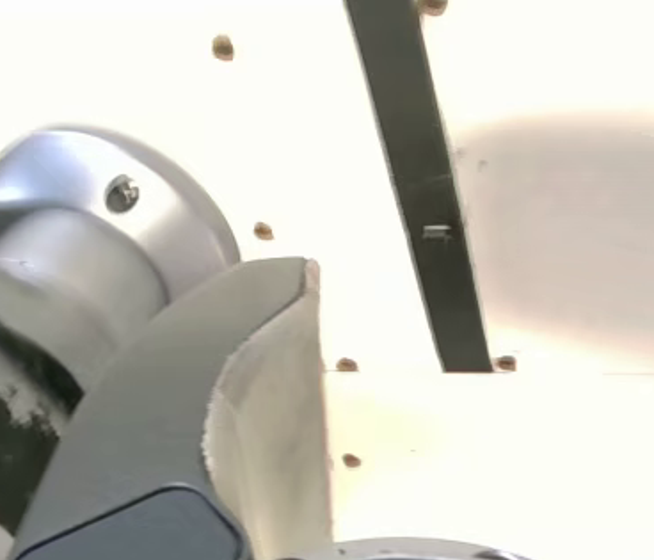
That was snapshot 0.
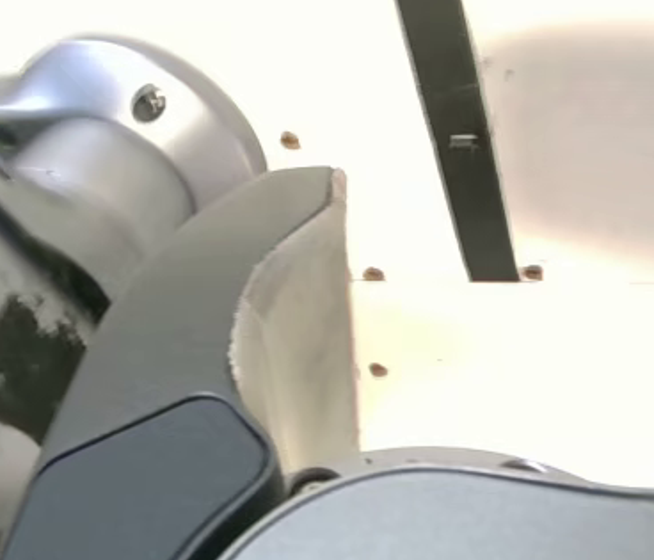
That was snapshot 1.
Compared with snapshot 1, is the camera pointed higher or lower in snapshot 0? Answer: higher
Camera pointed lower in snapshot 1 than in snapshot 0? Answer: yes
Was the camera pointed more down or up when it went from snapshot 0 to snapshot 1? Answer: down
